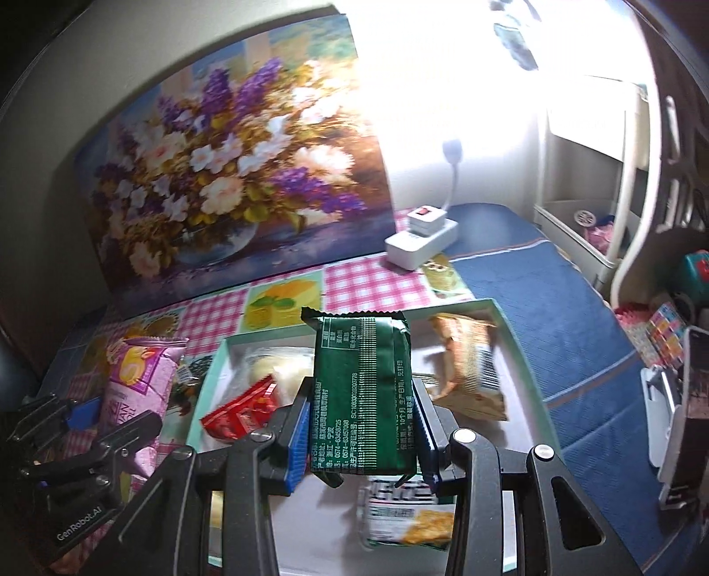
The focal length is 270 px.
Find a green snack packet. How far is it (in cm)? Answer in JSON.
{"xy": [363, 401], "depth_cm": 10.3}
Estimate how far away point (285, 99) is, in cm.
28.7
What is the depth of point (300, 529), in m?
0.156
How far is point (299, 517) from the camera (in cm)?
16.3
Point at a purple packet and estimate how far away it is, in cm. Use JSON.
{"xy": [144, 364], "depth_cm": 13.7}
